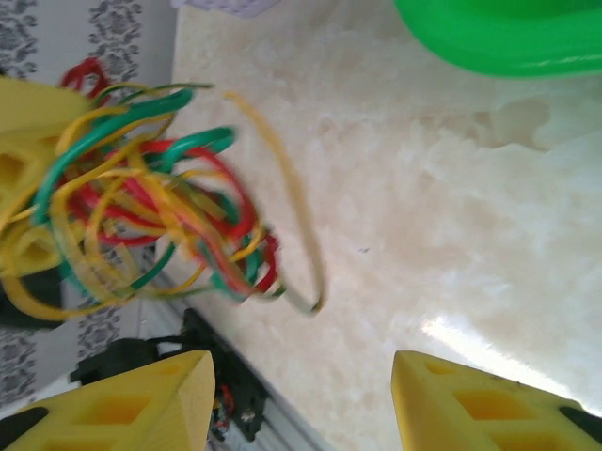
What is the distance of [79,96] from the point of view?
0.399 ft

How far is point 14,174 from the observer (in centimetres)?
11.2

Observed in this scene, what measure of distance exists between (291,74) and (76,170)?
10.60 inches

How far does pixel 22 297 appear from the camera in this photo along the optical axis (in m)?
0.136

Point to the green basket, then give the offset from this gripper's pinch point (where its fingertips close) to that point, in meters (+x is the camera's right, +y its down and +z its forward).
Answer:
[508,38], offset (0.063, -0.094, 0.020)

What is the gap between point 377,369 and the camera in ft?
0.903

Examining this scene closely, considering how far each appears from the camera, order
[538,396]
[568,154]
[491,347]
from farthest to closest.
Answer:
[491,347]
[568,154]
[538,396]

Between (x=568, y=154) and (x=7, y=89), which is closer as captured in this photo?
(x=7, y=89)

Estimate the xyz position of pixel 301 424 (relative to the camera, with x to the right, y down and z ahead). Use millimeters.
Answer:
(0, 183, 345)

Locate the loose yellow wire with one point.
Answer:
(299,211)

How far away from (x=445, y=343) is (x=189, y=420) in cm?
19.6

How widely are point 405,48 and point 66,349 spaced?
71.1 cm

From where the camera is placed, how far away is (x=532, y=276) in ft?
0.638

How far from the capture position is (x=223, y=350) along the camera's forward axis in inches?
17.44

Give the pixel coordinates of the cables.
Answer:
(150, 201)

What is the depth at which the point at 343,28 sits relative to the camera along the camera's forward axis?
0.962 ft

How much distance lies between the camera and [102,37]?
550mm

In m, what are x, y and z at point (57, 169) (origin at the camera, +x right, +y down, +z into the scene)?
(-0.073, -0.018, 0.110)

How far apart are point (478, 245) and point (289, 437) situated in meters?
0.269
